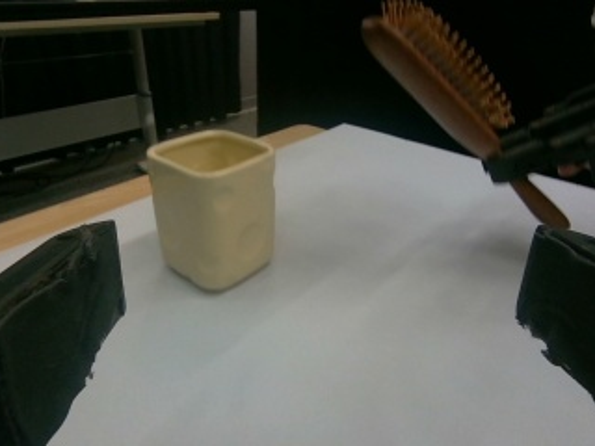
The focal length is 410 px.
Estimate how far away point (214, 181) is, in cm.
28.0
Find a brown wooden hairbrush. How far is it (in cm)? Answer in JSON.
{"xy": [417, 49], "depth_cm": 27.4}
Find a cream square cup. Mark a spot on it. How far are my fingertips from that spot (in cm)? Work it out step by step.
Where the fingertips would meet: pixel (317, 250), depth ≈ 11.4 cm
Cream square cup: pixel (209, 175), depth ≈ 27.8 cm
Ahead = object depth - fingertip depth = 27.8 - 11.4 = 16.4 cm
Right of the fingertips ≈ -6.0 cm
Down from the fingertips ≈ -4.0 cm
Distance = √(ahead² + right² + down²) = √(16.4² + (-6.0)² + (-4.0)²) = 17.9 cm
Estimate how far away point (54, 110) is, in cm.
158.1
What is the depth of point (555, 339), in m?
0.079
